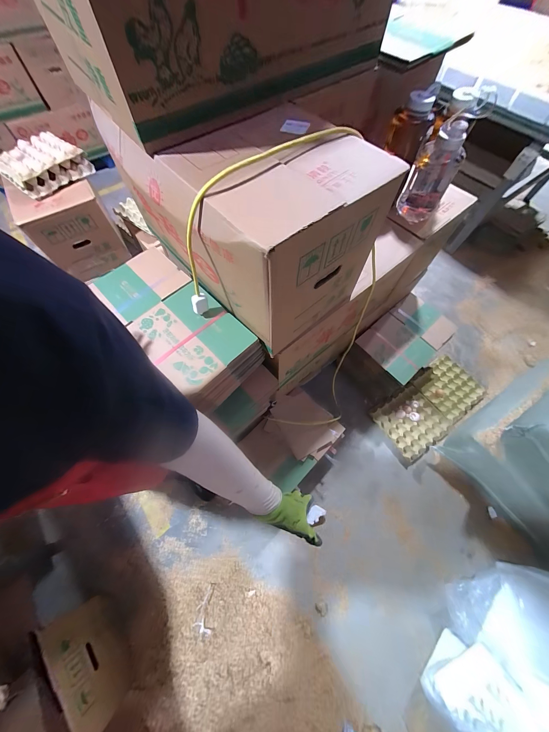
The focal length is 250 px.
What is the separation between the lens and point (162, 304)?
59.4 cm

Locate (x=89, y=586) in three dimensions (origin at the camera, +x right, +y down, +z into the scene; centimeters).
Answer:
(-72.2, 86.3, 96.7)

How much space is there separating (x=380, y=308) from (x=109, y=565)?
1.522 m

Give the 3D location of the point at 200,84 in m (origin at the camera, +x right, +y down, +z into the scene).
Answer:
(-0.117, -0.446, 0.391)

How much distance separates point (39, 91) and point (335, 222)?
7.693 feet

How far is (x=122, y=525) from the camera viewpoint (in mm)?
1072

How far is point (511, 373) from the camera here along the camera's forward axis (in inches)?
56.43

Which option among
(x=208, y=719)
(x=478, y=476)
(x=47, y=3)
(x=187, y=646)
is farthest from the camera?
(x=478, y=476)

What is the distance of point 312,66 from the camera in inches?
19.58

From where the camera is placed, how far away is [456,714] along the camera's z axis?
65.6 centimetres

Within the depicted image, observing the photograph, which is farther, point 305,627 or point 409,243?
point 305,627

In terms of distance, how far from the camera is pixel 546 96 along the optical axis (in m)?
1.167

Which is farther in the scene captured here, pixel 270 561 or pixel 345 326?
pixel 270 561

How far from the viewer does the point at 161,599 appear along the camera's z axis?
0.946 m

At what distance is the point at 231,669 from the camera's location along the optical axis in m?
0.799

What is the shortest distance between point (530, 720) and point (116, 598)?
4.406 feet

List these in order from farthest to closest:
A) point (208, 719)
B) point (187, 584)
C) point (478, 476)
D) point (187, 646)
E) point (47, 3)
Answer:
point (478, 476), point (187, 584), point (187, 646), point (208, 719), point (47, 3)

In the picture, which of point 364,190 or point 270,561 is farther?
point 270,561

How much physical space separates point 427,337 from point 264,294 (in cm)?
98.6

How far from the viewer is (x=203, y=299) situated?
54.1cm

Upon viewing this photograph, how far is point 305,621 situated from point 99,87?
1.528m

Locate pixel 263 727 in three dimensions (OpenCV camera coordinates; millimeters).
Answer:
(-34, 1065, 728)

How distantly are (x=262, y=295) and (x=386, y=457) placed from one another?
110.7 centimetres
